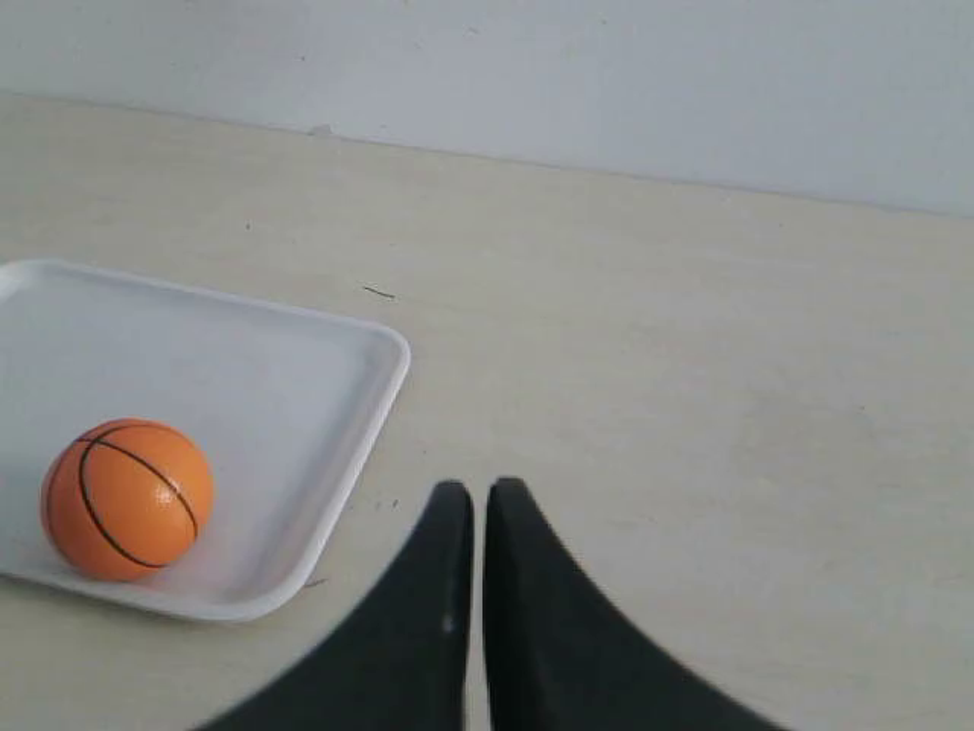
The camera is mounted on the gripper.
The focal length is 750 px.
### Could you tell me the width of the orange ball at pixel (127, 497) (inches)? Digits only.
2

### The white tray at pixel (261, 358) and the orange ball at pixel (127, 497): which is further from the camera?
white tray

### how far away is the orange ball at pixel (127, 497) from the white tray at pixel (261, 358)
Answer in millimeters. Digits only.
151

